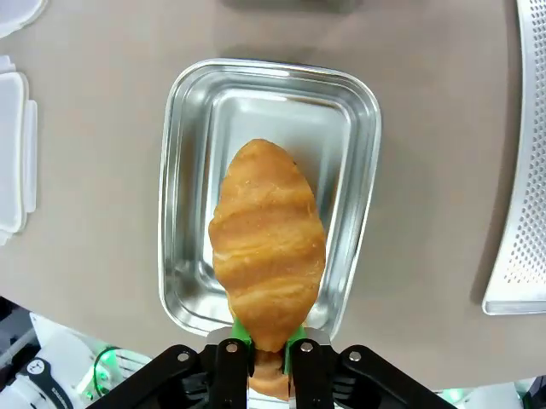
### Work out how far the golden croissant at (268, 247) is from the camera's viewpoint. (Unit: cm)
10.9 centimetres

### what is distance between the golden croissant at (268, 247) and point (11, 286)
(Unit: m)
0.448 metres

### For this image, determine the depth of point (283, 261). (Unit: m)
0.109 metres

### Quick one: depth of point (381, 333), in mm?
258 millimetres

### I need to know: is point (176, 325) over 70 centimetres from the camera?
no

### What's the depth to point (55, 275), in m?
0.296 metres

